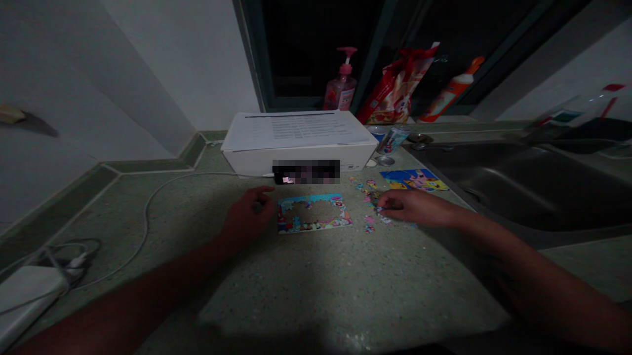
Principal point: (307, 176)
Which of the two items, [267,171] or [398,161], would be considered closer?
[267,171]

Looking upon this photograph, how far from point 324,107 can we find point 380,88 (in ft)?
0.608

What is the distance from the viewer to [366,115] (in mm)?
556

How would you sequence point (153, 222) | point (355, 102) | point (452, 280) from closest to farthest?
1. point (452, 280)
2. point (153, 222)
3. point (355, 102)

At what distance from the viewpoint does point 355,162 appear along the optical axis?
41.7 cm

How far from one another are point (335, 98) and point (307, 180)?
0.353m

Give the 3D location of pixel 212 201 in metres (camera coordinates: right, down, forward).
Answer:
(-0.222, 0.077, 0.356)

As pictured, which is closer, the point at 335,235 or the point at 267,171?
the point at 335,235

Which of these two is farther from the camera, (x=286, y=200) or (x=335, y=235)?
(x=286, y=200)

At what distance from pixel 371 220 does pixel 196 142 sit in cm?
57.0

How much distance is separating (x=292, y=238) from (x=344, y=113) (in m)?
0.466

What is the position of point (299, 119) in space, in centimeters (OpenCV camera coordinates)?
(-2.3, -20.6, 41.9)

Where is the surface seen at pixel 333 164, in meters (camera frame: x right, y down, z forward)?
(0.064, -0.042, 0.388)

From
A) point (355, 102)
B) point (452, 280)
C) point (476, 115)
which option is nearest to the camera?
point (452, 280)

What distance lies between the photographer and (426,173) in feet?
1.468

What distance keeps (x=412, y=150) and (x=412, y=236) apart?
39.4 centimetres

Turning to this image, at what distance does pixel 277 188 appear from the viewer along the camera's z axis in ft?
1.278

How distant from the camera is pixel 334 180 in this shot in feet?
1.280

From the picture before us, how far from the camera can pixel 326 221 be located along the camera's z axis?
1.060 feet

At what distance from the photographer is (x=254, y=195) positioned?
291mm

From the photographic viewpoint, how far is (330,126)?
0.395m

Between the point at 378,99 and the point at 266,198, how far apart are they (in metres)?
0.531

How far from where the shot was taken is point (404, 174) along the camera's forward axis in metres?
0.439
